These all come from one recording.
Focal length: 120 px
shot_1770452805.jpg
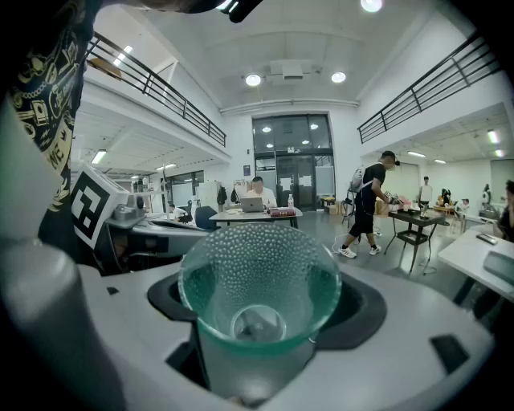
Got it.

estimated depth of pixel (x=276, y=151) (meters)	5.09
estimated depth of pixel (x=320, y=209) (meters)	5.15
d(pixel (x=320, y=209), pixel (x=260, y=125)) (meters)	4.72
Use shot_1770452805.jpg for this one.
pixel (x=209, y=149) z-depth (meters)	3.63
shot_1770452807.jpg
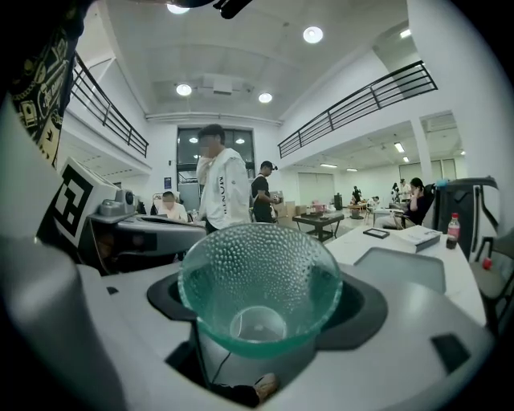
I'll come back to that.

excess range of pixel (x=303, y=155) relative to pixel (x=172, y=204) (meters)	2.65
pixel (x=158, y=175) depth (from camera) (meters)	3.92
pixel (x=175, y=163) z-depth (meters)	4.20
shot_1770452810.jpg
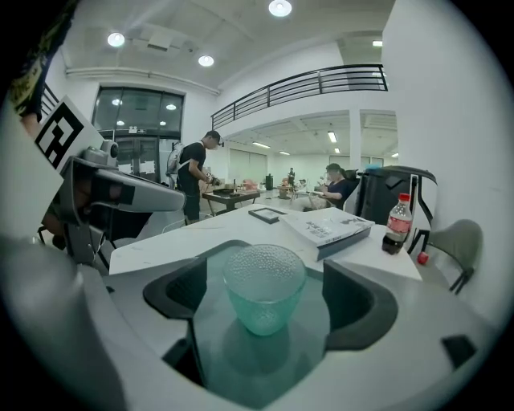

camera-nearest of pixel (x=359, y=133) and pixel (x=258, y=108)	pixel (x=359, y=133)
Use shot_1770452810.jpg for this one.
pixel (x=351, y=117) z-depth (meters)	1.77
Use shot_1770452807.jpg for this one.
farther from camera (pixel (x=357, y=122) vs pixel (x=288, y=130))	pixel (x=288, y=130)
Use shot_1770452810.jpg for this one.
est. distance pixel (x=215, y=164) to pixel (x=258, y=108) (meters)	3.30
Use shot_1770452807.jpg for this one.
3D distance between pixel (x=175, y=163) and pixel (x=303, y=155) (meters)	5.17
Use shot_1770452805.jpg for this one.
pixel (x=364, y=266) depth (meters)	1.19
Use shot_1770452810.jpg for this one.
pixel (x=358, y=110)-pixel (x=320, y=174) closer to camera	pixel (x=358, y=110)
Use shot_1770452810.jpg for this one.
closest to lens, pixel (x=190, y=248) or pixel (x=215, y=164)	pixel (x=190, y=248)
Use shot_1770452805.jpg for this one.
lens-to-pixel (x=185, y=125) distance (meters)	2.35
